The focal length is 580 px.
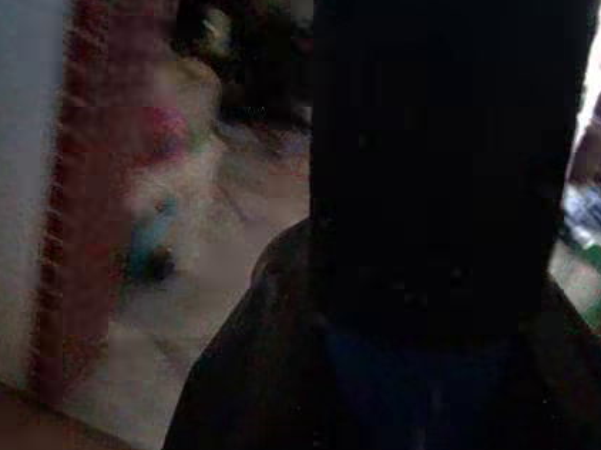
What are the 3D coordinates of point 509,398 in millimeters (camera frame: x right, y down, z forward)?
(24, 20, 66)

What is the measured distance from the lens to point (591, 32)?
0.213ft

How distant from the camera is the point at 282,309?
0.217 feet

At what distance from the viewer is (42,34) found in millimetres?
897

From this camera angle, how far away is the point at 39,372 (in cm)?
112.7

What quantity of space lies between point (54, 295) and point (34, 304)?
62 millimetres

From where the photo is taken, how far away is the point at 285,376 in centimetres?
6.1

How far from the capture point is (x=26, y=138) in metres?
0.97

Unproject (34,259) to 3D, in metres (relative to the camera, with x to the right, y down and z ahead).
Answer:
(-0.462, 0.060, 1.050)

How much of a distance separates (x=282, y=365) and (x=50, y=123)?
0.98 m

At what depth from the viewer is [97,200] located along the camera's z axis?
3.173 ft

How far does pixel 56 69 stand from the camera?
90.9cm

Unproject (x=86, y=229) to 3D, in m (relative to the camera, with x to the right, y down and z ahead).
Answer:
(-0.353, 0.008, 0.989)

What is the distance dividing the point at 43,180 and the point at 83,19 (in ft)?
0.91

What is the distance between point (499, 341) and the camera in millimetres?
62
